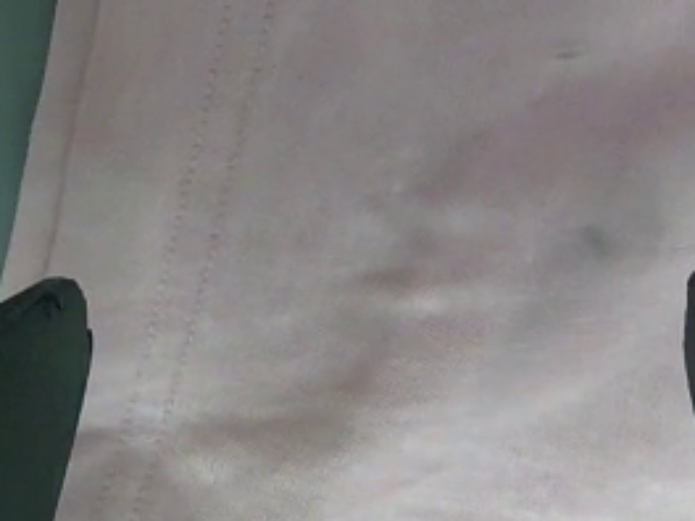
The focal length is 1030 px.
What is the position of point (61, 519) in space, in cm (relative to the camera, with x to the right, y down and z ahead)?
(-5.4, 4.9, 20.0)

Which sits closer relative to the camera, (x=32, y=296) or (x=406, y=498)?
(x=32, y=296)

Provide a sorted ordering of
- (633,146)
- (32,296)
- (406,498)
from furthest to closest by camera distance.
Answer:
1. (406,498)
2. (633,146)
3. (32,296)

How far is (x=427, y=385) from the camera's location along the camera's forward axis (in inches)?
7.17

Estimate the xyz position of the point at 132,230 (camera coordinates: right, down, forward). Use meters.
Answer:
(-0.036, -0.005, 0.174)

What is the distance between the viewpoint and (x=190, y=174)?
0.169 meters

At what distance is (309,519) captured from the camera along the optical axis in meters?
0.196

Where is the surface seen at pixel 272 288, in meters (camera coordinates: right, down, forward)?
(-0.013, 0.004, 0.177)

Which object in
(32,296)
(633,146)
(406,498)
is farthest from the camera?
(406,498)

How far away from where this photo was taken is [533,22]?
154mm

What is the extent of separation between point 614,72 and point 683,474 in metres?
0.076

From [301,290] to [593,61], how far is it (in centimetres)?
6.1

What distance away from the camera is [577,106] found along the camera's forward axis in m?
0.159

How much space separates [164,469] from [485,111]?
8.9cm

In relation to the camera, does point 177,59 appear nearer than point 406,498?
Yes

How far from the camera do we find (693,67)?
0.155m

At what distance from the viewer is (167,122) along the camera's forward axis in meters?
0.166

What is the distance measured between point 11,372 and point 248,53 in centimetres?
6.4

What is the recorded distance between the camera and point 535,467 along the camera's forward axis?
0.187 meters

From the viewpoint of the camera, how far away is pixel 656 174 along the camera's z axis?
0.163 meters

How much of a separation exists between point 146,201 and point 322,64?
3.8cm

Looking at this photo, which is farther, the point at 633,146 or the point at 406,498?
the point at 406,498

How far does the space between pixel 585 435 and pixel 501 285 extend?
0.033 m
